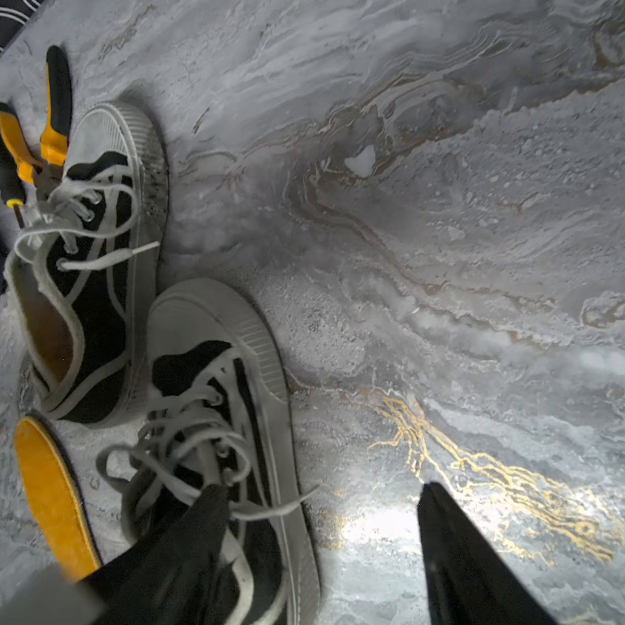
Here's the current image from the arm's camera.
The fingertips would draw even with the shoe seen at <82, 259> after a forward move of 7.9 inches.
To be in line with the shoe seen at <82, 259>, the fingertips should slide 7.7 inches left.
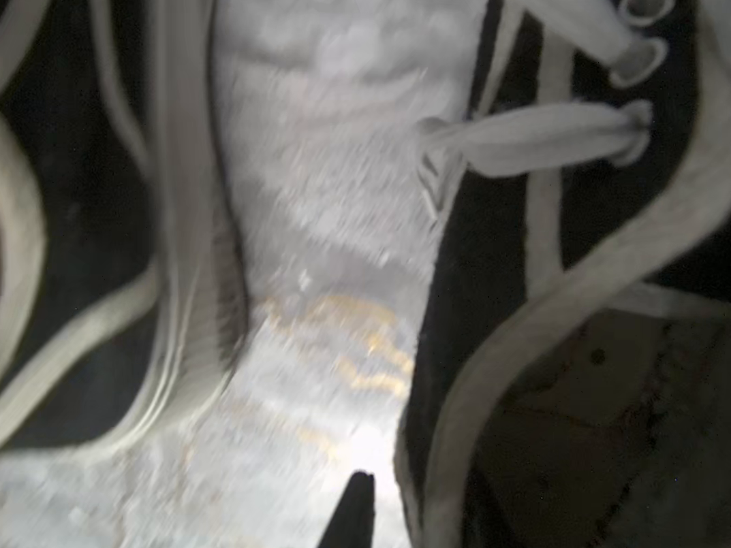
The fingertips would draw even with the shoe seen at <18, 191> after a forward move of 1.1 inches.
To be in line with the shoe seen at <18, 191>, the fingertips should slide 3.4 inches left.
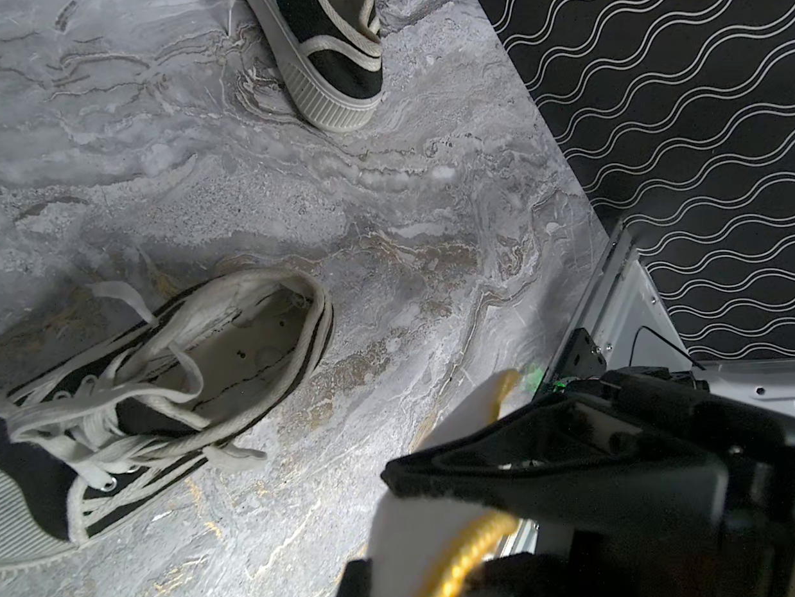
The fingertips would draw even with the shoe seen at <27, 478> after a forward move of 3.8 inches.
To be in line with the shoe seen at <27, 478>, the fingertips should slide 6.8 inches left.
